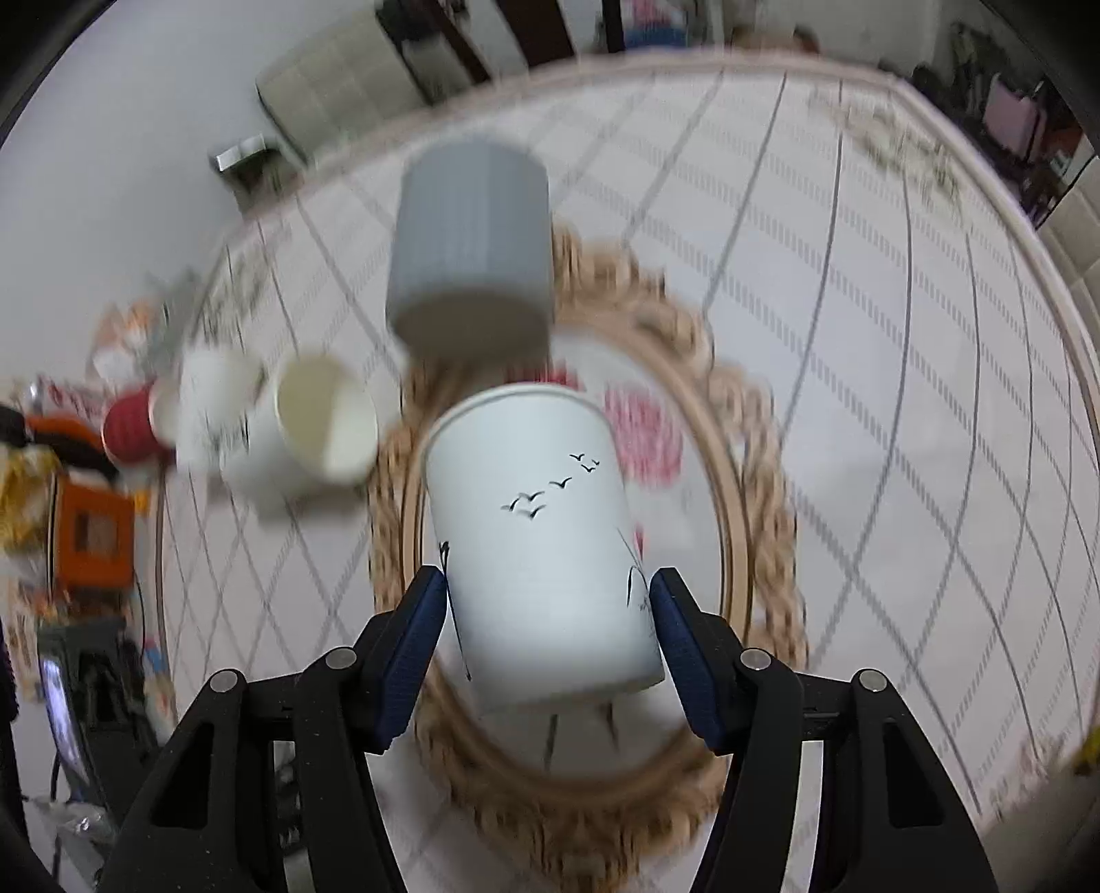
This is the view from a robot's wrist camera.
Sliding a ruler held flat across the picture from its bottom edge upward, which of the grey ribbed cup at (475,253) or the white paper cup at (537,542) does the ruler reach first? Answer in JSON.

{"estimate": "the white paper cup"}

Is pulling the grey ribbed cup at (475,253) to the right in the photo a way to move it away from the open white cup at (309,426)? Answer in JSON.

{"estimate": "yes"}

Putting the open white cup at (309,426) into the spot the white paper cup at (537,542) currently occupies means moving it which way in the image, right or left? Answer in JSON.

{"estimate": "right"}

